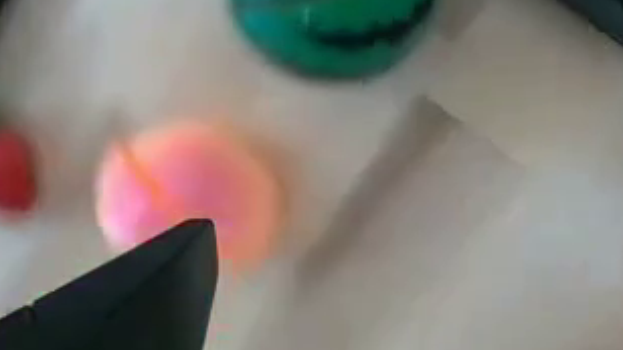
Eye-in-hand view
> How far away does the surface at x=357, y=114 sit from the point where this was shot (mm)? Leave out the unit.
217
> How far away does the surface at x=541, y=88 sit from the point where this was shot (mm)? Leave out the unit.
198
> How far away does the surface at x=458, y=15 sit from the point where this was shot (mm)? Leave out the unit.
201
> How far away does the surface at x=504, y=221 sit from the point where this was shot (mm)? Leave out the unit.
209
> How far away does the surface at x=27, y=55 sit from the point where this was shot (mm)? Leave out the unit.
251
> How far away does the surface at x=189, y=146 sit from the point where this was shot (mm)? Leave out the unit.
198
